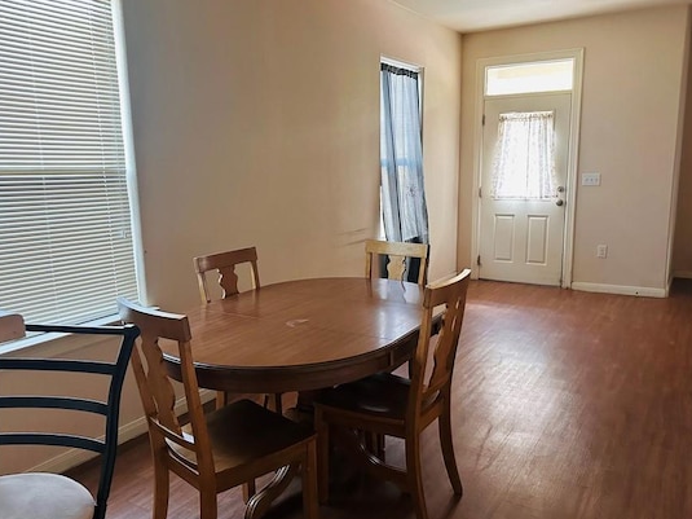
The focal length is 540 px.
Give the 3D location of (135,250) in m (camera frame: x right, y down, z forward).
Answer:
(-1.05, -0.05, 2.69)

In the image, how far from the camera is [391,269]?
2.91 meters

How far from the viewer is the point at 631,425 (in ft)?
9.10

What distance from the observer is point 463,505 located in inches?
84.2

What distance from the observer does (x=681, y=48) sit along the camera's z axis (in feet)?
16.1

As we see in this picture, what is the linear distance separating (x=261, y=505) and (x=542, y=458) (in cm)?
129

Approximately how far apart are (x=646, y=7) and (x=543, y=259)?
253cm

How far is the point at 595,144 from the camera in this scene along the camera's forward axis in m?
5.41

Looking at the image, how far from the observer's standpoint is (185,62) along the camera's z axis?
2.83m

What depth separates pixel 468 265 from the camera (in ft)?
20.8

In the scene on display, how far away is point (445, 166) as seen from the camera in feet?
19.1

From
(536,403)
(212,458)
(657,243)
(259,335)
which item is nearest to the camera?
(212,458)

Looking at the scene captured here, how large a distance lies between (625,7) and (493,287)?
290 centimetres

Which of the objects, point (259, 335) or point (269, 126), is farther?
point (269, 126)

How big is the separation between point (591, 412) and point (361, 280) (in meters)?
1.44

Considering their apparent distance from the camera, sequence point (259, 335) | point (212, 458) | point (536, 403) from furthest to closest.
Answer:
point (536, 403) → point (259, 335) → point (212, 458)

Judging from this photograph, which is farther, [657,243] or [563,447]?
[657,243]

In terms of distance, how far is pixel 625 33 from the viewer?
511 cm

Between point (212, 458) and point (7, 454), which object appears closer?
point (212, 458)

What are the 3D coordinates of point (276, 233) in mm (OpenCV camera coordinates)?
(-456, -169, 3523)

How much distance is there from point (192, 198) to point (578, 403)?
242cm

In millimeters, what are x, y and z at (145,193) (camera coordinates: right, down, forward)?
(-1001, -330, 2697)

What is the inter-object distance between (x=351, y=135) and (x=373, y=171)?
43 cm
